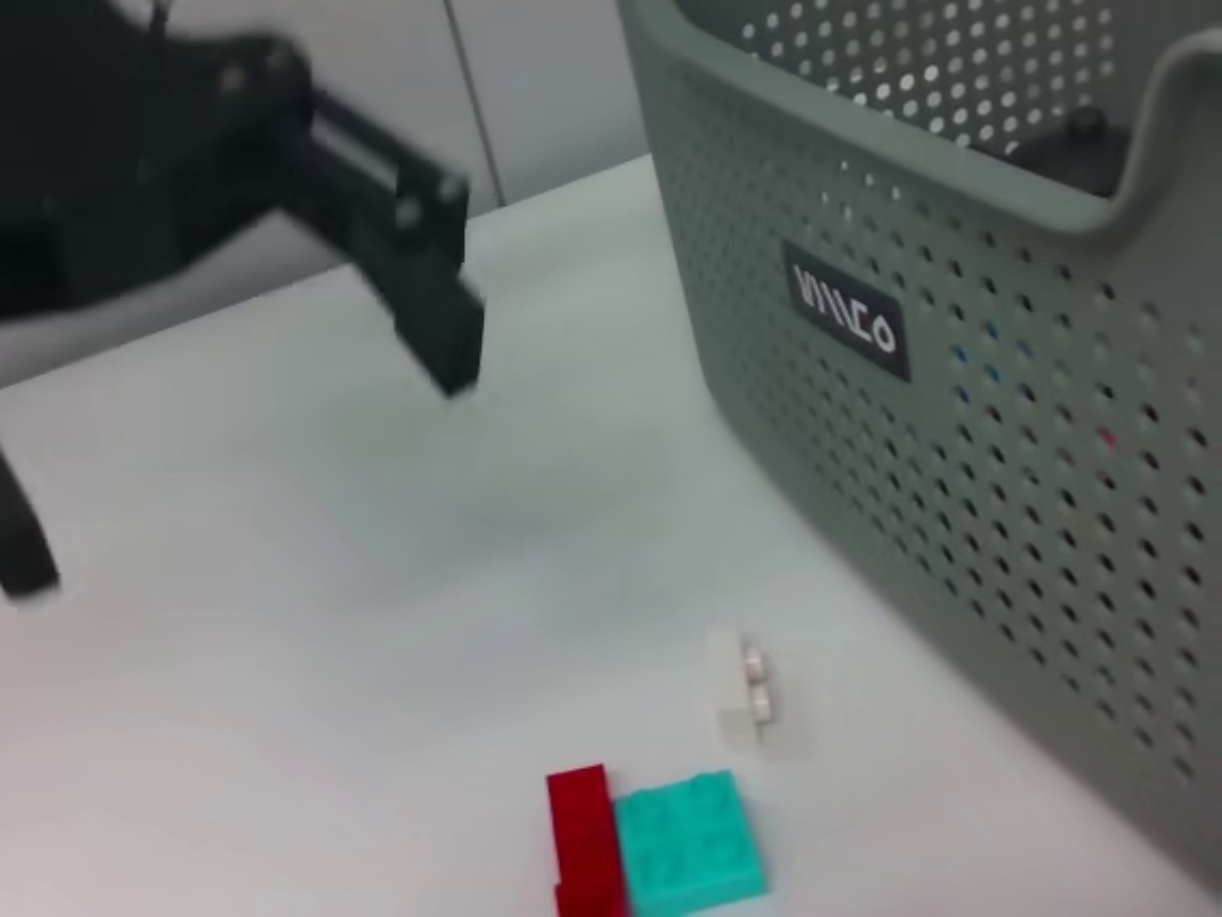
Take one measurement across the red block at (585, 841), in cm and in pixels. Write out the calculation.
True size ~ 1.6 cm
Endpoints: (553, 844), (615, 840)
Size in pixels = sqrt((615 - 553)**2 + (844 - 840)**2) = 62 px
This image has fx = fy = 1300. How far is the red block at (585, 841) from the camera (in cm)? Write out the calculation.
Depth = focal length * true size / size in pixels = 1300 * 1.6 / 62 = 33.5 cm
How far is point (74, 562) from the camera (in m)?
0.51
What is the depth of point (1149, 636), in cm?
26.1
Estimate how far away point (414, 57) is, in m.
0.67
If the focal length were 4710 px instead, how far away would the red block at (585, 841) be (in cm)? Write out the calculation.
Depth = focal length * true size / size in pixels = 4710 * 1.6 / 62 = 121.5 cm
